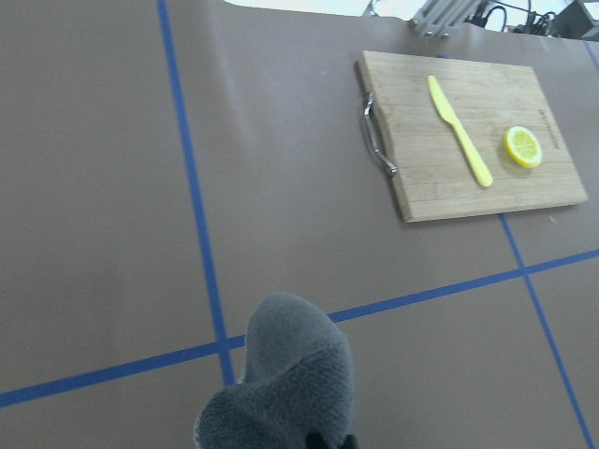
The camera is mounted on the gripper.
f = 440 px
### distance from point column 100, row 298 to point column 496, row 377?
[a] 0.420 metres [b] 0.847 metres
a

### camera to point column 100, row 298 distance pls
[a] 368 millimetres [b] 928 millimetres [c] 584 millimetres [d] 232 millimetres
a

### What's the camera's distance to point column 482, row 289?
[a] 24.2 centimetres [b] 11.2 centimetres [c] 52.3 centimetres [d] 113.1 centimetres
c

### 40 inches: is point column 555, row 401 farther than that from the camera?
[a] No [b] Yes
a

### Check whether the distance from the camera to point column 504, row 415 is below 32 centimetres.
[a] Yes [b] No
b

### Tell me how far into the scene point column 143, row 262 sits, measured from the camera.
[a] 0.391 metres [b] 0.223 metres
a

